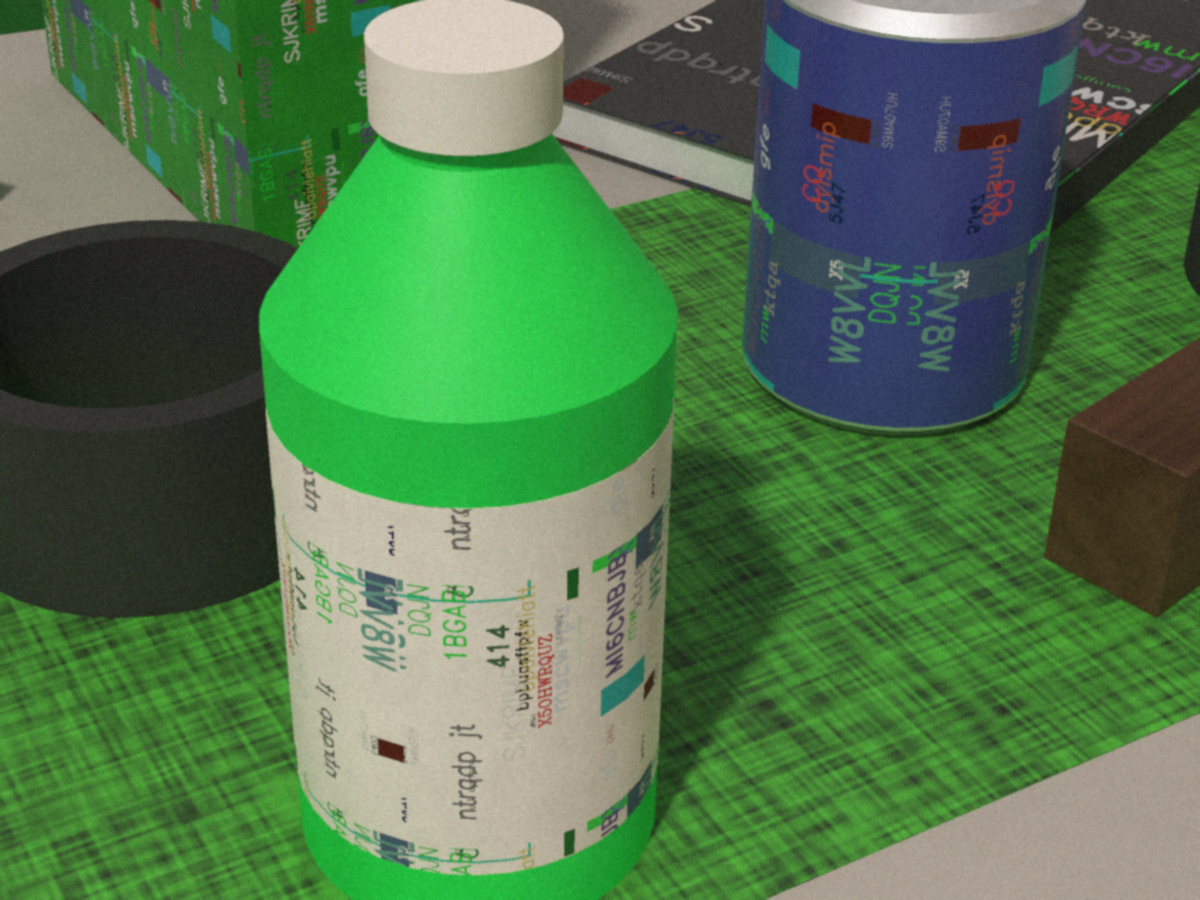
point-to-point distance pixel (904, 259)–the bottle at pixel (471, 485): 19.2 centimeters.
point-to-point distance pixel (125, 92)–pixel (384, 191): 33.4 centimeters.
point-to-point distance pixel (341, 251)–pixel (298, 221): 25.4 centimeters.
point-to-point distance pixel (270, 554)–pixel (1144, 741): 18.9 centimeters.
